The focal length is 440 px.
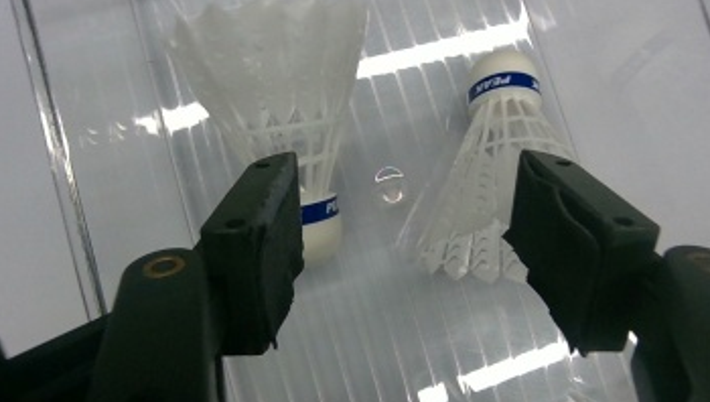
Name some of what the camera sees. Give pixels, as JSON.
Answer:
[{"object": "clear plastic tray", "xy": [595, 90]}]

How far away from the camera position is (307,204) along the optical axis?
0.127 m

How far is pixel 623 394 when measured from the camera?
162 mm

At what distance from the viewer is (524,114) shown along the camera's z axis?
5.54 inches

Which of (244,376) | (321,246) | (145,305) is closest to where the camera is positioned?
(145,305)

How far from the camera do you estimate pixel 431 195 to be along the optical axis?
16.8cm

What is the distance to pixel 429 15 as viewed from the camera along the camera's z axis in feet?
0.583

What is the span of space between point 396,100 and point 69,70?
4.89 inches

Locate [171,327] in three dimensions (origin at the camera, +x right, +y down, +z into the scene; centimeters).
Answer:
(-2.5, 1.8, 6.2)

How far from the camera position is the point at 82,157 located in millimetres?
167

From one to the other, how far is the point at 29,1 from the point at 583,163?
22.5 centimetres

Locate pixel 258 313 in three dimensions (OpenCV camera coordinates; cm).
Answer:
(-1.7, 2.0, 7.9)

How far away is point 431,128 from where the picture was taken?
0.563 ft

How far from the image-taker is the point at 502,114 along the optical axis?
142 millimetres

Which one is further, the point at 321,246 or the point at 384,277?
the point at 384,277

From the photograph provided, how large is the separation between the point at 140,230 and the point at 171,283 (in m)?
0.106

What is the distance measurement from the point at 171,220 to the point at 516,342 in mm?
137
